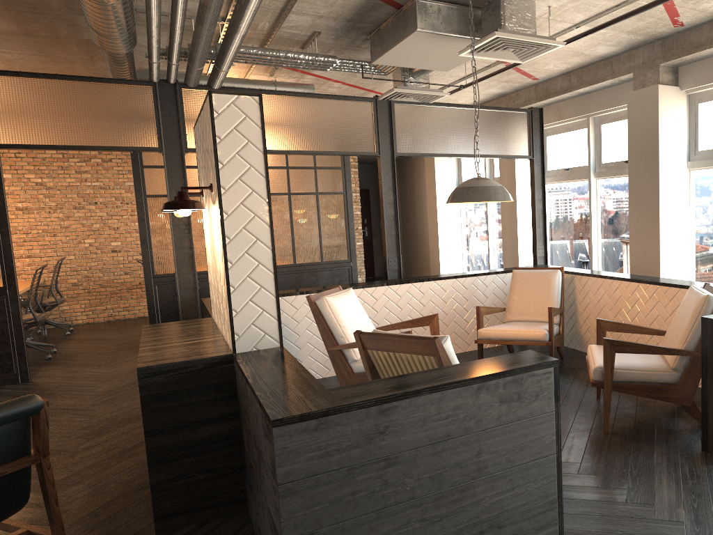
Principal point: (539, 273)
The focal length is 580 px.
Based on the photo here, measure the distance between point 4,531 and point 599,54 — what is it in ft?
19.2

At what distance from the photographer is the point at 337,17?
4.72 m

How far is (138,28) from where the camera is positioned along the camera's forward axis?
15.8 ft

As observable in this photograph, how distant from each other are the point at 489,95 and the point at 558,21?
3.26 metres

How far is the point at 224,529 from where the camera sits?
9.24ft

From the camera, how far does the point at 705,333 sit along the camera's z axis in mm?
3410

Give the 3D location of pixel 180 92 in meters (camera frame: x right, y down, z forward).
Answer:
(-3.24, -1.62, 5.22)

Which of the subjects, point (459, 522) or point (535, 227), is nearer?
point (459, 522)

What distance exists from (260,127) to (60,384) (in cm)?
442

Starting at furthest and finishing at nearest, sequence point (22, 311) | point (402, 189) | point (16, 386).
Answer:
point (402, 189) → point (22, 311) → point (16, 386)

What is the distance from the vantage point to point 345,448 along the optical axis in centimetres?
208

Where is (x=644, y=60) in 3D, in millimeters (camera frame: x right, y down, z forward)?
(1061, -2175, 5936)

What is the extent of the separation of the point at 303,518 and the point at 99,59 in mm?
5873

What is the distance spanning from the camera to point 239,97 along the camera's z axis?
284cm

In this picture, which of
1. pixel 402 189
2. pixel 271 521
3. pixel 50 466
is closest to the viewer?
pixel 271 521

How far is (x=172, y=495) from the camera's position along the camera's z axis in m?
2.82

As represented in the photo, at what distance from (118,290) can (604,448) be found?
29.0ft

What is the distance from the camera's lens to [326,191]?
7012 millimetres

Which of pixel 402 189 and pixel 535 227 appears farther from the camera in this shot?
pixel 402 189

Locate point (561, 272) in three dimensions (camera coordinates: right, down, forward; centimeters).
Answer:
(21, -1, 577)

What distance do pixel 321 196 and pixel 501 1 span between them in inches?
148

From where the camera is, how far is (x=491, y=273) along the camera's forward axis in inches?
247

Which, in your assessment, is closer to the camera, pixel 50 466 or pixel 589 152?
pixel 50 466
